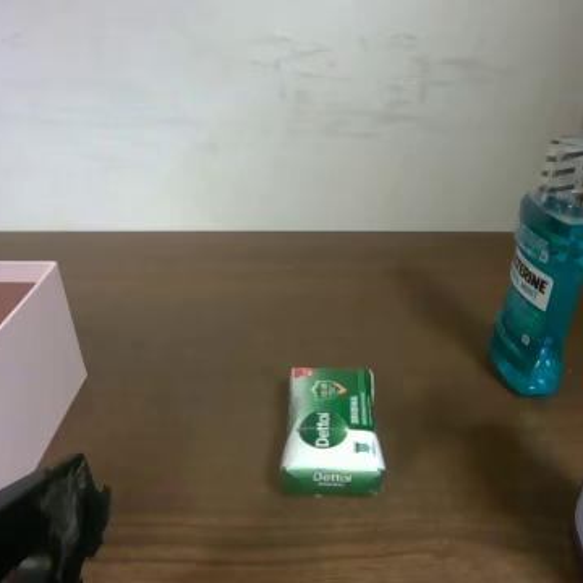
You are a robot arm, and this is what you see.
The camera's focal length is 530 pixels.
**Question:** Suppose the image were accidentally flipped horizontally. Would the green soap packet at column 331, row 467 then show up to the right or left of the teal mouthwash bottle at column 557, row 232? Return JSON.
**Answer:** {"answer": "right"}

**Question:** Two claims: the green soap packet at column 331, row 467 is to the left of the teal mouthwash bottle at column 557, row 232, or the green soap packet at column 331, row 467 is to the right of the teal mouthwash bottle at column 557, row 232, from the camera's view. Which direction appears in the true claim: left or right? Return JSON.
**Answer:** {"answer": "left"}

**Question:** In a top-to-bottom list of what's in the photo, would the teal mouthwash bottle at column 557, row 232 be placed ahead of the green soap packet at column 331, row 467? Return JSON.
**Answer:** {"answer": "yes"}

